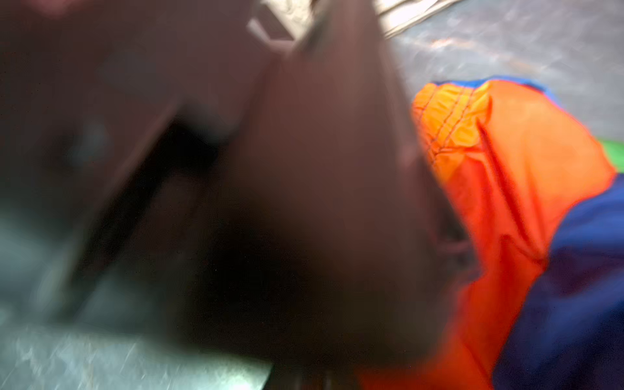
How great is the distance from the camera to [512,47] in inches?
7.23

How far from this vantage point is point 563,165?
129mm

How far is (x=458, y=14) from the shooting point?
7.98 inches

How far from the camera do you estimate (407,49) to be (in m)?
0.19

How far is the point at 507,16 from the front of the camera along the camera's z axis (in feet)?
0.64

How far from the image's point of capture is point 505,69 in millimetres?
177

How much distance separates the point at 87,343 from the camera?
129 mm

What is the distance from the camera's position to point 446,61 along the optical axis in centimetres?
18.5

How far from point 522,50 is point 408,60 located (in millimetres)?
92

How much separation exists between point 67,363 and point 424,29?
1.151ft

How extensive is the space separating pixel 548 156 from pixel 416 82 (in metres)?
0.10

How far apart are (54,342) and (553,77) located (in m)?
0.38

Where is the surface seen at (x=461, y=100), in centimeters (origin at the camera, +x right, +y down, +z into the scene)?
(12.0, -6.6, 17.1)

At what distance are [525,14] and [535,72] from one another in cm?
6.5

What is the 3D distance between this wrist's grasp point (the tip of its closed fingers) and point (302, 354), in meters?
0.05

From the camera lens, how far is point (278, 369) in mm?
61

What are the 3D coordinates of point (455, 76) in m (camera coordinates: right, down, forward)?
(0.120, -0.087, 0.179)

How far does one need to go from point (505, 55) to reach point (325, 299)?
0.807 ft

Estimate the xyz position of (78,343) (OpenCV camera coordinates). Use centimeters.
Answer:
(-13.7, 8.6, 13.0)
